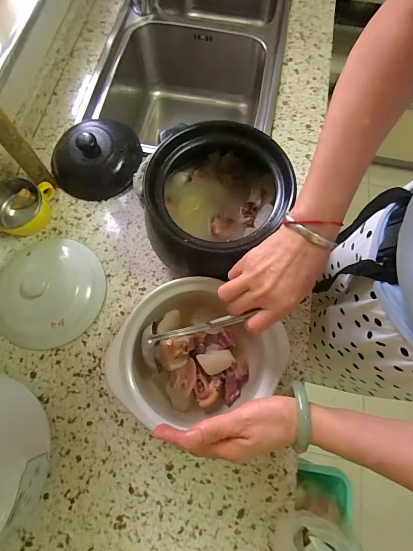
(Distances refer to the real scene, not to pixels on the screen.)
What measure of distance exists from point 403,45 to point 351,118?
0.225 feet

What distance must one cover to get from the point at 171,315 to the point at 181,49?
0.720 metres

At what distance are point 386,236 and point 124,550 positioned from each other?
1.791 feet

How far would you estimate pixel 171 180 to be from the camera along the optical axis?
51.3 centimetres

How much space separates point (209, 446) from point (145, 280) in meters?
0.296

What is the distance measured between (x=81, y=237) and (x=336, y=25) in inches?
47.12

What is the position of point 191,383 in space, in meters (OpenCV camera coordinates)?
(-0.021, 0.154, 0.454)

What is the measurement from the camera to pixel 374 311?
1.351 feet

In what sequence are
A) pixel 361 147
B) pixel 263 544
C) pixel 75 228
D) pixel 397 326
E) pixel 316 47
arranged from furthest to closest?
pixel 316 47 → pixel 75 228 → pixel 263 544 → pixel 397 326 → pixel 361 147

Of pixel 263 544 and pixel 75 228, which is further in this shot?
pixel 75 228

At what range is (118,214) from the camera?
569 mm

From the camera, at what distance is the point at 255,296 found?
326mm

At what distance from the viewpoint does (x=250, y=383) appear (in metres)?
0.468

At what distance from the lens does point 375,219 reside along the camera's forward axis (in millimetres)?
437

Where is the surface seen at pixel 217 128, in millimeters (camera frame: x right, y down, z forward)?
(15, -210, 426)

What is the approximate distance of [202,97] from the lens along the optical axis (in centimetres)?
86.4

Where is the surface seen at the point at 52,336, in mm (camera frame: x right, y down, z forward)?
(-244, 95, 498)

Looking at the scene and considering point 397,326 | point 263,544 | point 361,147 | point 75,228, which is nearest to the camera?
point 361,147

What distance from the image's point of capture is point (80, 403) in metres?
0.487

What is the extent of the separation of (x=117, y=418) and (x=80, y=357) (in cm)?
11.1

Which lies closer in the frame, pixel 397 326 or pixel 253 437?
pixel 253 437

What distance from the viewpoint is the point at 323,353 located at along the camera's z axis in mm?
616

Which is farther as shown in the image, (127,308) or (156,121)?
(156,121)
